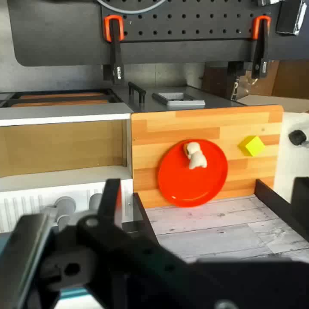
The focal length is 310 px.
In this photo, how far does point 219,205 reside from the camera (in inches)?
33.57

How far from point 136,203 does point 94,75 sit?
648mm

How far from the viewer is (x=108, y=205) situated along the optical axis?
127mm

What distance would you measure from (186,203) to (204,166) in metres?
0.113

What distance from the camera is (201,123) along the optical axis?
79.6 cm

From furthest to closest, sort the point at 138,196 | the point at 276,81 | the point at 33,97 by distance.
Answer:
the point at 276,81
the point at 33,97
the point at 138,196

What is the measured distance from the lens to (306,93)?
124.9 centimetres

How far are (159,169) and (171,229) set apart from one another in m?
0.153

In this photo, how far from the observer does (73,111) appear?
2.592 feet

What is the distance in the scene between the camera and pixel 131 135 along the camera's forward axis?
30.17 inches

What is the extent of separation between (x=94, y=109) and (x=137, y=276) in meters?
0.753

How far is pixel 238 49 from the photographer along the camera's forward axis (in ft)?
2.025

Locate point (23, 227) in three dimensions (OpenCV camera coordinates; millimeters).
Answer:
(-44, 25, 107)

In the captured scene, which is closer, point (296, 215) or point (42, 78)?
point (296, 215)

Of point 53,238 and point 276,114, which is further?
point 276,114

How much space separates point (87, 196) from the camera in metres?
0.770

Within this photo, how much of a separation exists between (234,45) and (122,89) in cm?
64.8

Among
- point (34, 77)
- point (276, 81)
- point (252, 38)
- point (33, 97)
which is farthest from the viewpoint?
point (276, 81)

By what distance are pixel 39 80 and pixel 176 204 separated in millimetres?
732

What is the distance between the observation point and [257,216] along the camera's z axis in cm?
80.3

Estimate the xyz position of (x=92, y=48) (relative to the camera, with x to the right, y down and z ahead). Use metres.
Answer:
(-0.110, -0.189, 0.561)

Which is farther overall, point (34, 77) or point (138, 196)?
point (34, 77)

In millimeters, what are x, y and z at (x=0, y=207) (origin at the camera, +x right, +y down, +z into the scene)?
(-357, 123, 731)
